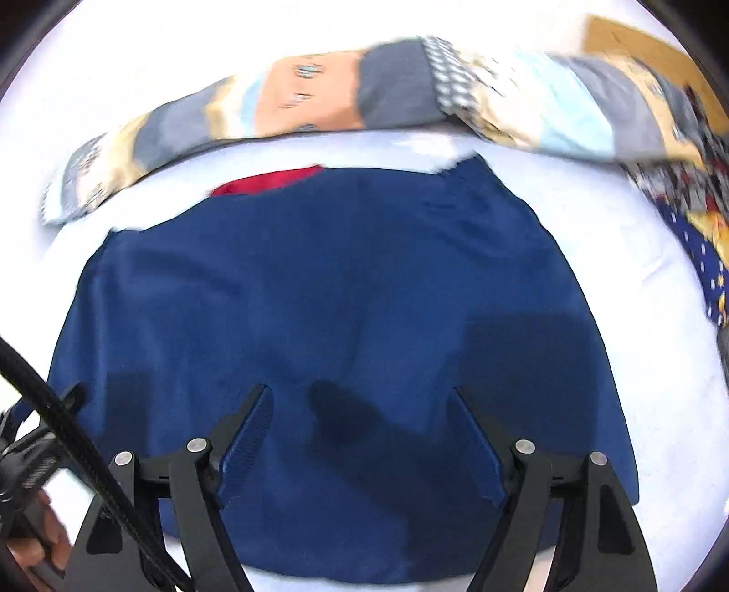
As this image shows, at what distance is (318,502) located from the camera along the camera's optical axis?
0.420 ft

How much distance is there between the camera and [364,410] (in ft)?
0.497

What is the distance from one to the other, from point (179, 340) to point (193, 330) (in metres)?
0.015

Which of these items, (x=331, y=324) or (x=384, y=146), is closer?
(x=331, y=324)

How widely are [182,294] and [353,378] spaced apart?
142 mm

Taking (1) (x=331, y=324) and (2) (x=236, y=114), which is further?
(2) (x=236, y=114)

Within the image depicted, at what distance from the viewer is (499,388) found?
14.9 centimetres

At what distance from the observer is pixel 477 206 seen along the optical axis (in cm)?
21.0

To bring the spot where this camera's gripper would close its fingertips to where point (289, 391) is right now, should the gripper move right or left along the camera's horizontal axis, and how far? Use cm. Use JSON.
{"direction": "left", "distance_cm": 4.2}

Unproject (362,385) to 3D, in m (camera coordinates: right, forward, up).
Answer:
(0.002, 0.158, -0.041)

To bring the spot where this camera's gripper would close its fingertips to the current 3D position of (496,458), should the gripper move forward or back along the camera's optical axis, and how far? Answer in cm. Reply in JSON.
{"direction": "back", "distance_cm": 6.3}

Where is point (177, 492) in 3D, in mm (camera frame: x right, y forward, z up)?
(-45, 48, -45)

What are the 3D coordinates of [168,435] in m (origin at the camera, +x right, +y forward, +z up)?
(-0.127, 0.143, -0.081)

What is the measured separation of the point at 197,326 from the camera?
6.74 inches

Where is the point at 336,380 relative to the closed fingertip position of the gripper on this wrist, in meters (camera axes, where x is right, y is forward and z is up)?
(-0.014, 0.030, -0.002)

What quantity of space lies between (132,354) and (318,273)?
0.169m

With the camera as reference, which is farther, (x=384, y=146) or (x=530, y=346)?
(x=384, y=146)

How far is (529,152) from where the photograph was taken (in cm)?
31.7

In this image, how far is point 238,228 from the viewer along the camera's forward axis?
7.78 inches

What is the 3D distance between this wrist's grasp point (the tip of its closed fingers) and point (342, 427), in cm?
3.4

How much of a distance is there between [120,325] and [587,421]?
1.224 feet

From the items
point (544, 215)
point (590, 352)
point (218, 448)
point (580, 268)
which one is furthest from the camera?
point (544, 215)

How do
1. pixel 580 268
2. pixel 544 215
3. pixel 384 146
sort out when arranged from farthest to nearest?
pixel 384 146, pixel 544 215, pixel 580 268

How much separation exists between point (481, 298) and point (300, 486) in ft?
0.540

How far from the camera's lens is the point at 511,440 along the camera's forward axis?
0.072 metres

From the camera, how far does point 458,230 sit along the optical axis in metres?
0.204

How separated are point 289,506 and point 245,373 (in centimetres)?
8.5
